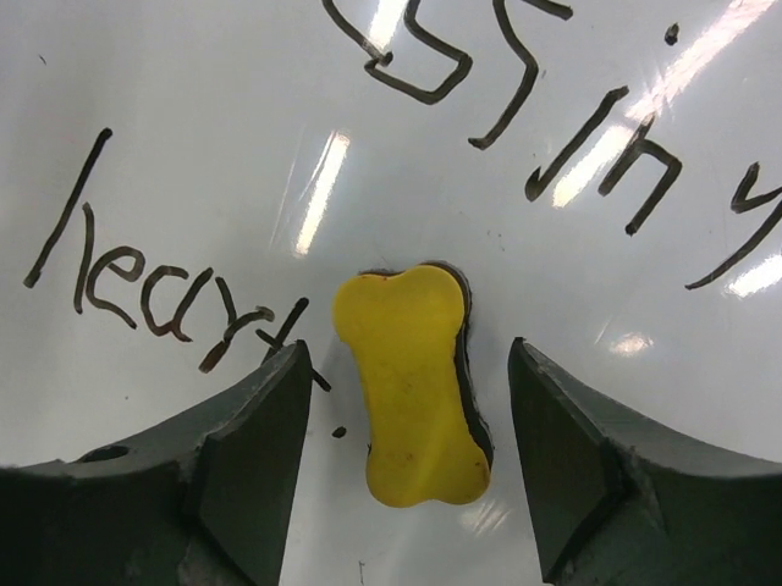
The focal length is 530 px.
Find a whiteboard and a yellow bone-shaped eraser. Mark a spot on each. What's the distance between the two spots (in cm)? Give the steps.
Whiteboard: at (205, 136), depth ≈ 15.8 cm
Yellow bone-shaped eraser: at (413, 391), depth ≈ 14.8 cm
Gap in the image plane ≈ 9.8 cm
Depth gap = 15.8 − 14.8 = 1.0 cm
Straight-line distance = √(gap in the image plane² + depth gap²) = √(9.8² + 1.0²) = 9.9 cm
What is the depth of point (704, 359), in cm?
15.3
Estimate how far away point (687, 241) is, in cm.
14.6
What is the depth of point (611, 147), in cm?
14.3
